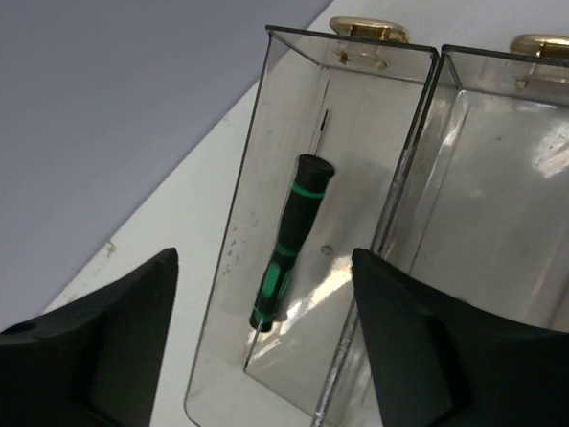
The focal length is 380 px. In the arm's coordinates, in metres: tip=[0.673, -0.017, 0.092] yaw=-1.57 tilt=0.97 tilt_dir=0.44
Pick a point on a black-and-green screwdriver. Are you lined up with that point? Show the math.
Black-and-green screwdriver: pixel (315, 172)
Spot straight below the gripper: (348, 236)
Offset right in the picture ~ 0.005 m, after correcting for the viewing angle (in raw pixels, the point is left of the landing spot)
Offset up in the picture ~ 0.036 m
Picture right, in the arm's axes = (cos(yaw), sin(yaw)) = (cos(-1.57), sin(-1.57)) = (0.001, -1.000)
Picture up, in the arm's axes = (-sin(yaw), cos(yaw)) = (1.000, 0.001)
Move = offset right * picture right + offset up * picture up = 0.005 * (0.001, -1.000) + 0.036 * (1.000, 0.001) = (0.036, -0.005) m
Target = tip + move = (0.673, -0.017) + (0.036, -0.005) = (0.709, -0.022) m
Distance to move = sqrt(0.036**2 + (-0.005)**2) = 0.036 m
Lined up (within 0.02 m)? 0.036 >= 0.02, so no
